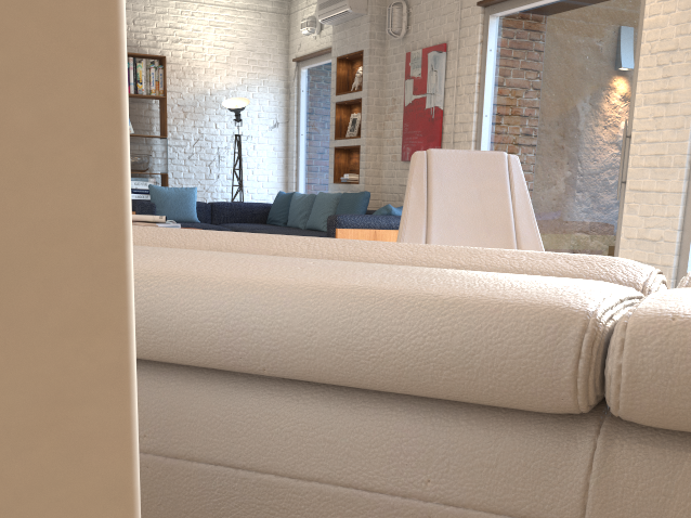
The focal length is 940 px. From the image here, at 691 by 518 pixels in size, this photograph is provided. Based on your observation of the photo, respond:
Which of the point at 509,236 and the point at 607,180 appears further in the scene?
the point at 607,180

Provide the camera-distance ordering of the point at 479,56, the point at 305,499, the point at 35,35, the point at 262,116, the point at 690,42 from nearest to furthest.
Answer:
1. the point at 35,35
2. the point at 305,499
3. the point at 690,42
4. the point at 479,56
5. the point at 262,116

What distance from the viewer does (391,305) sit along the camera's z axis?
31.3 inches

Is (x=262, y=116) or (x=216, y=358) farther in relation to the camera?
(x=262, y=116)

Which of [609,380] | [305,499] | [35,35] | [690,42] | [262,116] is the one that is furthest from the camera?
[262,116]

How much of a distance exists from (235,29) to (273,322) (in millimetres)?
11530

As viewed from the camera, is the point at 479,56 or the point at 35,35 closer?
the point at 35,35

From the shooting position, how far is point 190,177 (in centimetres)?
1187

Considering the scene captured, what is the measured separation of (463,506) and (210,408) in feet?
0.88

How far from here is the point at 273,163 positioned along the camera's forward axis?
1227 cm

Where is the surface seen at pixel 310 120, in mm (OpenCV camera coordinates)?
(-411, -1592, 11879)

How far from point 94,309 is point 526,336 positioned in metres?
0.40

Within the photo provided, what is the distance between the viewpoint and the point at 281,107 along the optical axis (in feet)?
40.2

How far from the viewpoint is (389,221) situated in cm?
776

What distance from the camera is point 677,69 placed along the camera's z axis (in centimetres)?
597

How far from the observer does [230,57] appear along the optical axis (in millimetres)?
11979

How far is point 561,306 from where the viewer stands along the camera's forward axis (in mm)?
741

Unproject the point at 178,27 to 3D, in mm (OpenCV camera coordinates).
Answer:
(-1907, -2572, 11719)

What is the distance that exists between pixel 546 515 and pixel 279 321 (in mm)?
283

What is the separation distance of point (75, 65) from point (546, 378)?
44 centimetres

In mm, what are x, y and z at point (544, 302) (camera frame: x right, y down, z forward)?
(157, 34, 749)

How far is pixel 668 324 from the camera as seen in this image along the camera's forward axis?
70cm

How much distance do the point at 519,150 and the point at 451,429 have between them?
7.09 meters
